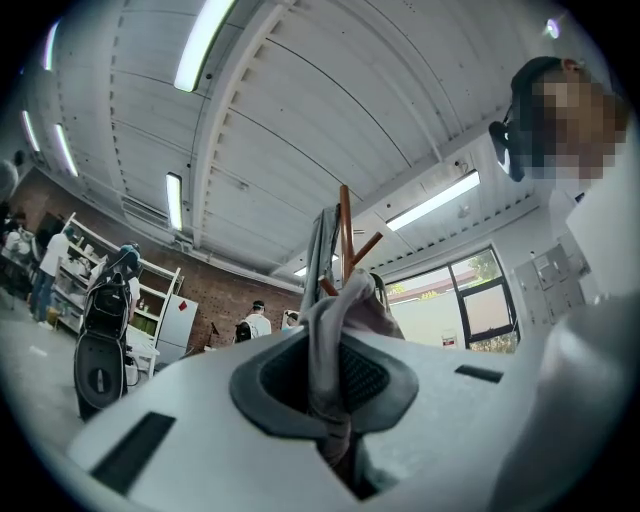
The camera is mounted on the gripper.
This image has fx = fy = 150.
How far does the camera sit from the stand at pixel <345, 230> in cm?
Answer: 41cm
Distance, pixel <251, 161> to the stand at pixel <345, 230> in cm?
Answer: 176cm
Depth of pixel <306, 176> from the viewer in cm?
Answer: 170cm
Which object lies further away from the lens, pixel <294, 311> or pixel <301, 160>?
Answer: pixel <294, 311>
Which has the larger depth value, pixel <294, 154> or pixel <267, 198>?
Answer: pixel <267, 198>
